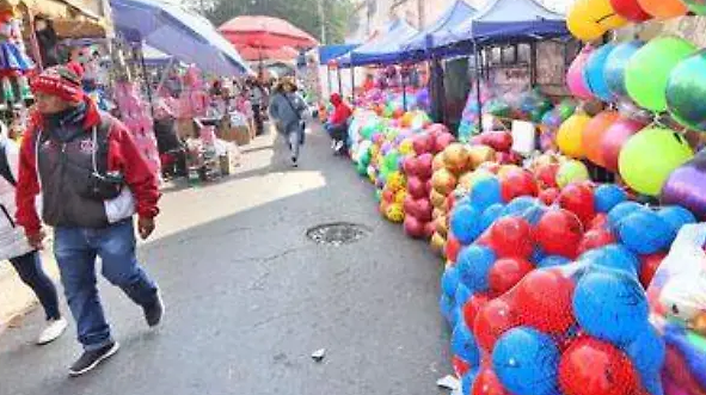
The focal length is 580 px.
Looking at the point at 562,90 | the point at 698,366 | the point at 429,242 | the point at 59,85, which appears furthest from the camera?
the point at 562,90

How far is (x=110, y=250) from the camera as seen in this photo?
3739 millimetres

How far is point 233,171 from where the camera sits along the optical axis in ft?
37.3

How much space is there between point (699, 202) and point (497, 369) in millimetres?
1600

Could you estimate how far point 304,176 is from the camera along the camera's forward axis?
34.4 feet

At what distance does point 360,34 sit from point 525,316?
101 feet

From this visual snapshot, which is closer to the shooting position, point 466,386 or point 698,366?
point 698,366

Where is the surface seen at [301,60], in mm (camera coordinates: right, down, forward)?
(-2644, -7190, 30138)

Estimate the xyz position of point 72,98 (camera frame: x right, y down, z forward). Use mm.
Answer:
(-1588, -568, 3394)

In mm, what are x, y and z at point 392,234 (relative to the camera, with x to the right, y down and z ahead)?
(454, 415, 6515)

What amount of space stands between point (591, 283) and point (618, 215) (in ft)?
3.52

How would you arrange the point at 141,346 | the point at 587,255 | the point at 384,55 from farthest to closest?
1. the point at 384,55
2. the point at 141,346
3. the point at 587,255

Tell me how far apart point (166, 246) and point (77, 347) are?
96.2 inches

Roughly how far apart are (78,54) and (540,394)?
34.0 ft

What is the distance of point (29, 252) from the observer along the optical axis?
3995 mm

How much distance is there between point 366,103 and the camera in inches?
622

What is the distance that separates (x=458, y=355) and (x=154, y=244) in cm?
464

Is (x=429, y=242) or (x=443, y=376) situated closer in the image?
(x=443, y=376)

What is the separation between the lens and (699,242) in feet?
7.90

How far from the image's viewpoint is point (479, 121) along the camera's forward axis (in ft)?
25.6

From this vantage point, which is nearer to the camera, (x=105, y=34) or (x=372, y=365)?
(x=372, y=365)

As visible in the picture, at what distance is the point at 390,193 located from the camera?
7126mm

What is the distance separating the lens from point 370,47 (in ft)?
40.0
